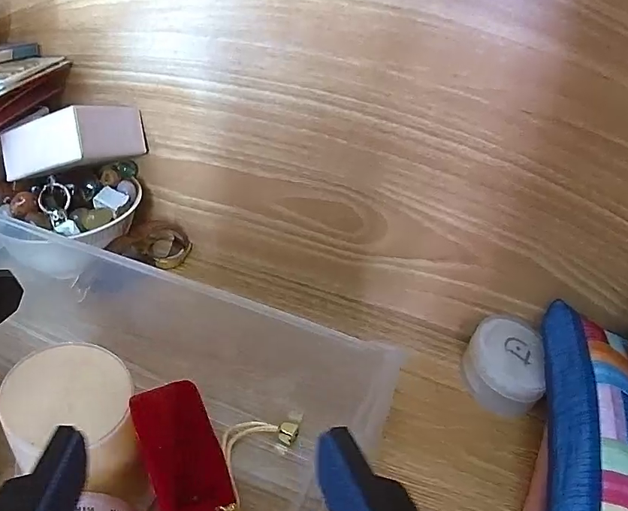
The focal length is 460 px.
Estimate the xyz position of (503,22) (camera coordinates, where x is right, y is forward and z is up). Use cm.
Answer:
(11.2, 22.0, 12.9)

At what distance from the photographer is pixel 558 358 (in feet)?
0.815

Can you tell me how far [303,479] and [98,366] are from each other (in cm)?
11.6

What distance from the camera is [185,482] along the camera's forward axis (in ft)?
0.500

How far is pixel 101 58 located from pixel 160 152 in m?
0.083

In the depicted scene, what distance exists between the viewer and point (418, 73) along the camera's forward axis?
24.9 centimetres

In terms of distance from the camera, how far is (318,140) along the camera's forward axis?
0.284m

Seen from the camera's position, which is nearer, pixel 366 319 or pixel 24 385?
pixel 24 385

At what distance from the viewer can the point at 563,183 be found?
0.254 metres

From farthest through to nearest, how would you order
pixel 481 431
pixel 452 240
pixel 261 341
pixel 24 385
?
pixel 452 240, pixel 481 431, pixel 261 341, pixel 24 385

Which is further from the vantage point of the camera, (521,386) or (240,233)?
(240,233)

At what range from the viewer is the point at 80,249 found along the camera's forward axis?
207 mm

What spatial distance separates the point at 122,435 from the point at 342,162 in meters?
0.207

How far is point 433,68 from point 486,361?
17.5 centimetres

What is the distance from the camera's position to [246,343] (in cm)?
20.8

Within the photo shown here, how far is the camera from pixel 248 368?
21.6 cm

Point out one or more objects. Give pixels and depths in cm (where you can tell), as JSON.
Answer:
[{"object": "clear plastic bin", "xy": [267, 365]}, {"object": "red pouch", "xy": [181, 459], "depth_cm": 15.6}]

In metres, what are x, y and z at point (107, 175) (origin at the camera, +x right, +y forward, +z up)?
(-0.136, 0.288, 0.058)
